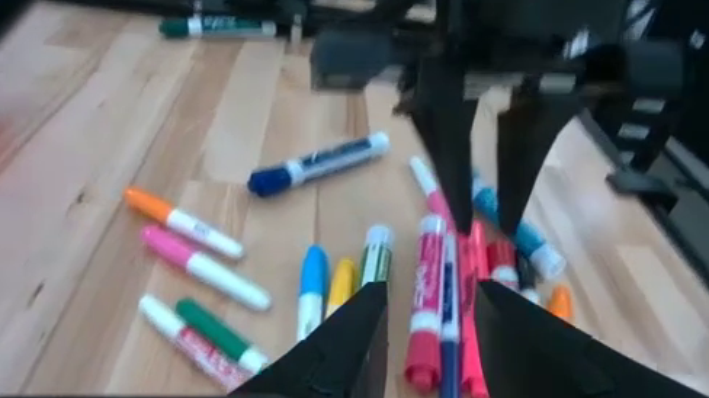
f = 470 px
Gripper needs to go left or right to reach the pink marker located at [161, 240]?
left
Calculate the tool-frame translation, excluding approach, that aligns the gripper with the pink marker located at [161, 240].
left by 0.140 m, down by 0.044 m
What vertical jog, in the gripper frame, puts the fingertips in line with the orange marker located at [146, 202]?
down by 0.030 m
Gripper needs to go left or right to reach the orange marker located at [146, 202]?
left
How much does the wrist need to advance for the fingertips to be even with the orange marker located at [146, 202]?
0.173 m
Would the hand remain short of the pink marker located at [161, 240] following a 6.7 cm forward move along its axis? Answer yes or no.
yes
